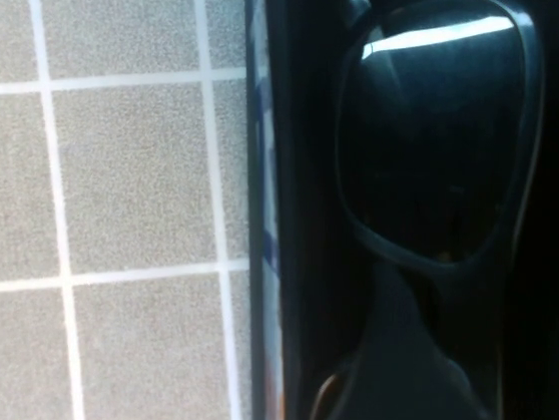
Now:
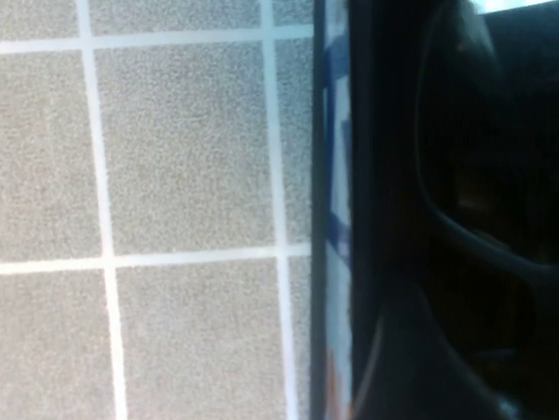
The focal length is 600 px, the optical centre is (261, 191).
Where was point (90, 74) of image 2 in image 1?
[49, 113]
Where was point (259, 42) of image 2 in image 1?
[199, 83]
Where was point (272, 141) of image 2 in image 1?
[213, 169]
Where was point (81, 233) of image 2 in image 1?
[41, 254]
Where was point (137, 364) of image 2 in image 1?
[93, 374]
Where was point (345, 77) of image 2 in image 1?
[269, 111]
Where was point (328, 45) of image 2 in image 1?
[257, 84]
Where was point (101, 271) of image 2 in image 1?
[59, 289]
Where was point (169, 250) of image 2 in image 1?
[122, 268]
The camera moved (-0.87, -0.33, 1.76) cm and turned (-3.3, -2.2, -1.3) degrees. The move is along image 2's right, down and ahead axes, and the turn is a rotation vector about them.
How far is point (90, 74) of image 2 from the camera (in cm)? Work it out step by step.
Same point in image 1: (49, 113)
Lens distortion: small
With the camera's turn undone = (49, 113) rotated by (3.3, 2.2, 1.3) degrees = (75, 74)
Parallax in x = 75 - 90 = -15 px
Pixels from centre = 75 - 261 = -186 px
Depth = (focal length × move right - pixels from centre × move ahead) / parallax = (600 × (-0.87) - (-186) × 1.76) / (-15) = (-522 - (-327.36)) / (-15) = -194.64 / (-15) = 13.0 cm
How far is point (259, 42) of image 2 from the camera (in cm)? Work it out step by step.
Same point in image 1: (199, 83)
Lens distortion: small
With the camera's turn undone = (199, 83) rotated by (3.3, 2.2, 1.3) degrees = (224, 46)
Parallax in x = 224 - 259 = -35 px
Pixels from centre = 224 - 261 = -37 px
Depth = (focal length × move right - pixels from centre × move ahead) / parallax = (600 × (-0.87) - (-37) × 1.76) / (-35) = (-522 - (-65.12)) / (-35) = -456.88 / (-35) = 13.1 cm
